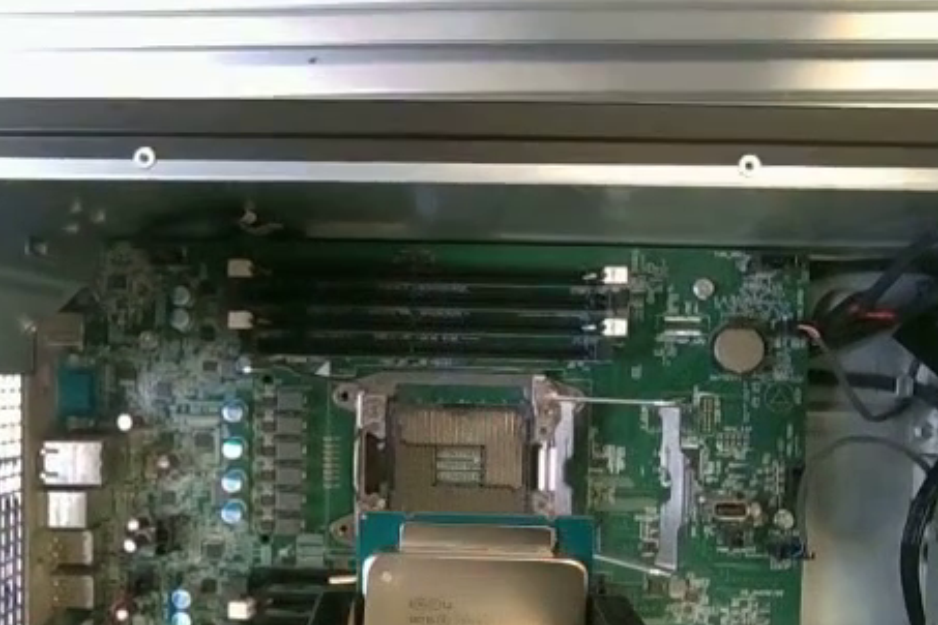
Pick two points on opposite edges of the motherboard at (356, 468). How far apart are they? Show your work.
Real span ≈ 30.4 cm
Endpoints: (44, 468), (800, 468)
Apparent span = 800 − 44 = 756 px
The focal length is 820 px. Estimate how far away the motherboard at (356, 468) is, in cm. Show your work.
Distance = focal length × real span ÷ apparent span = 820 × 30.4 ÷ 756 = 33.0 cm
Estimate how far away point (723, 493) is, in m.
0.337
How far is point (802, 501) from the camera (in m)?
0.329
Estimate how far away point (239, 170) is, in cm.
18.8
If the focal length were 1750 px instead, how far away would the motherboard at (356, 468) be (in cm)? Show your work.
Distance = focal length × real span ÷ apparent span = 1750 × 30.4 ÷ 756 = 70.4 cm
